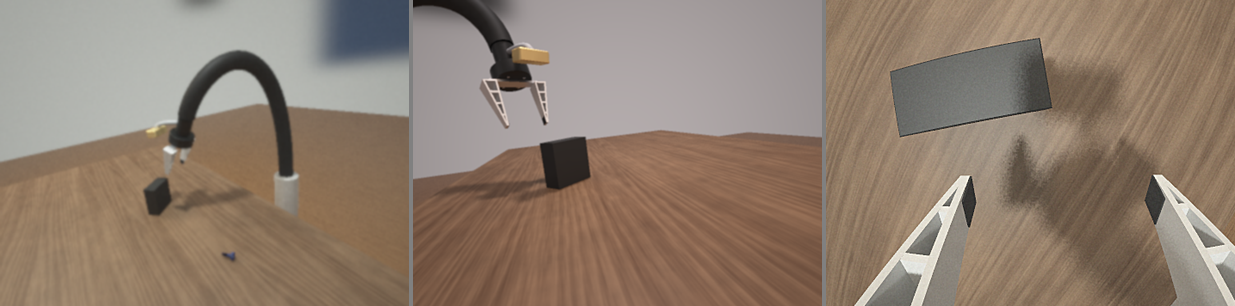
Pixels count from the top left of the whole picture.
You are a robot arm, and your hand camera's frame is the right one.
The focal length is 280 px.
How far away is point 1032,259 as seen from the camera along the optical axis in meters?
0.27

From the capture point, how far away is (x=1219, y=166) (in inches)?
10.20

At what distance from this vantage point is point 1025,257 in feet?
0.90

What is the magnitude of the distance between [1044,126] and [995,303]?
20.4 cm

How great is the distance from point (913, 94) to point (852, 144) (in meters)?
0.16

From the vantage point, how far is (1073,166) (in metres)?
0.26

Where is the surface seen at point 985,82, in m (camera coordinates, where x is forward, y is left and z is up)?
(0.155, 0.026, 0.040)

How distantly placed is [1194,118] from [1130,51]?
9.6 cm

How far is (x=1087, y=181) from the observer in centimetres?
26.2

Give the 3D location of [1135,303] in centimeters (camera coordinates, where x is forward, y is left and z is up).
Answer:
(28.4, -12.3, -18.3)

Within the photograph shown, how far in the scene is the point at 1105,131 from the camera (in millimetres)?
255

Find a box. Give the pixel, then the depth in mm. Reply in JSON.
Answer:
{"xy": [970, 87], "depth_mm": 155}

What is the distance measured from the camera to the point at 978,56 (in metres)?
0.15

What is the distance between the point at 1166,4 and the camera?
9.25 inches
